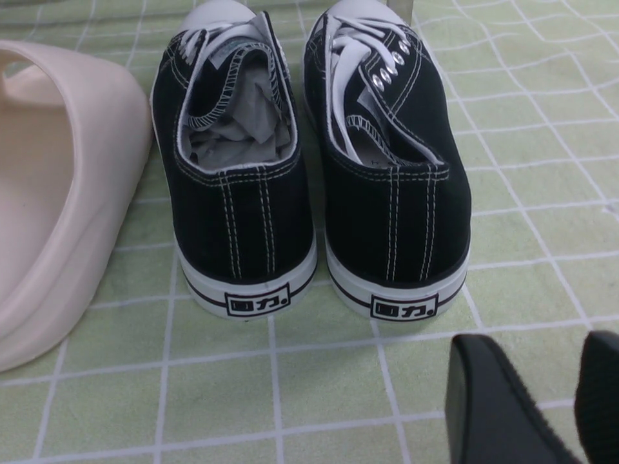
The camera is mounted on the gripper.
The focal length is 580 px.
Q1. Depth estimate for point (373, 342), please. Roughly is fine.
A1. 268 mm

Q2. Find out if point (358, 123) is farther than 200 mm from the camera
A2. yes

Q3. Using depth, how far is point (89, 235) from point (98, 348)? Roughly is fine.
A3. 55 mm

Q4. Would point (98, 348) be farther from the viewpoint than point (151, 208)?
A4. no

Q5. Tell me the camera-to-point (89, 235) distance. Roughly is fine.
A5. 285 mm

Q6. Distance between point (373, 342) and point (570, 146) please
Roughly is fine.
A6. 196 mm

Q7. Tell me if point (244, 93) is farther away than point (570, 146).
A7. no

